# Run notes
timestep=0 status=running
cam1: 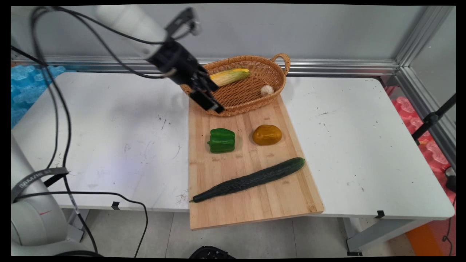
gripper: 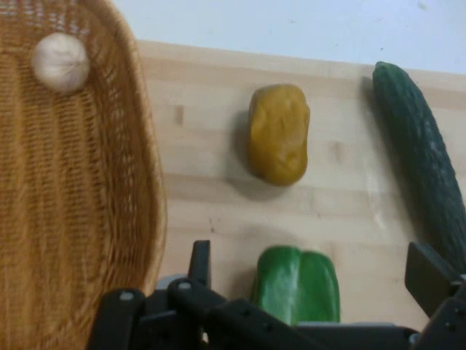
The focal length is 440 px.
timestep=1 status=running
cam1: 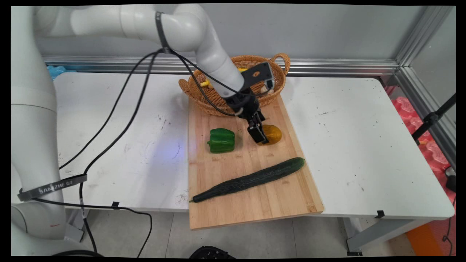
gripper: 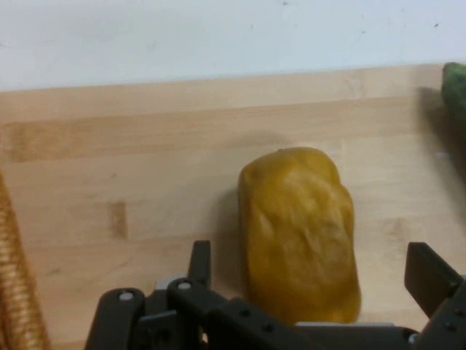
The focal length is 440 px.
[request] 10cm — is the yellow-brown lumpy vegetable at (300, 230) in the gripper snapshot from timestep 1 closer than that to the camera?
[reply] nope
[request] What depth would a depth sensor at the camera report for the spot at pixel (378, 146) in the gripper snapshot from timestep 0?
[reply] 43.9cm
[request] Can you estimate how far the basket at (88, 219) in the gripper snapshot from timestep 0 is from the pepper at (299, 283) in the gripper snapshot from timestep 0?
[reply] 18.2cm
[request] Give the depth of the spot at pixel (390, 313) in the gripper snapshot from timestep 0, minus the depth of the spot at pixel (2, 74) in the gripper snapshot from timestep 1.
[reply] 10.2cm
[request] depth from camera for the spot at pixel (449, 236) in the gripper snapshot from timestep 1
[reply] 26.5cm
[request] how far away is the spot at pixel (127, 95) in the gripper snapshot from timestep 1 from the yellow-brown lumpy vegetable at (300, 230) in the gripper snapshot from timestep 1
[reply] 14.5cm
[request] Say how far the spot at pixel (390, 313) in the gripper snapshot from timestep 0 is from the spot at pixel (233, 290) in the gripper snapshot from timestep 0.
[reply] 13.7cm
